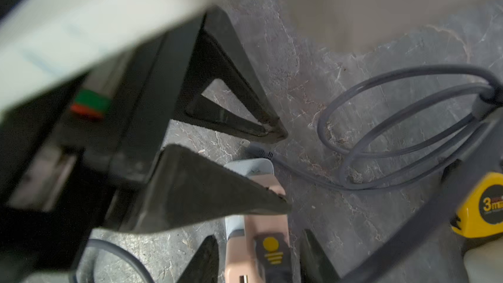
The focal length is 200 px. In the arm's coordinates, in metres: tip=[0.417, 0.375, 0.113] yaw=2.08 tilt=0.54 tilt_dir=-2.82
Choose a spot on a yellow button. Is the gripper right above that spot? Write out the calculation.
Yellow button: at (269, 243)
Where the gripper would land: (256, 251)
Gap right in the image: about 0.008 m
Gap up in the image: about 0.000 m
Image right, in the arm's axes = (cos(yaw), sin(yaw)) = (cos(2.08), sin(2.08)) = (-0.487, 0.873)
Image up, in the arm's axes = (-sin(yaw), cos(yaw)) = (-0.873, -0.487)
Move = gap right * image right + gap up * image up = 0.008 * (-0.487, 0.873) + 0.000 * (-0.873, -0.487) = (-0.004, 0.007) m
Goal = tip + move = (0.417, 0.375) + (-0.004, 0.007) = (0.413, 0.382) m
Length of the move = sqrt((-0.004)^2 + 0.007^2) = 0.008 m
Lined up (within 0.02 m)? 0.008 < 0.02, so yes
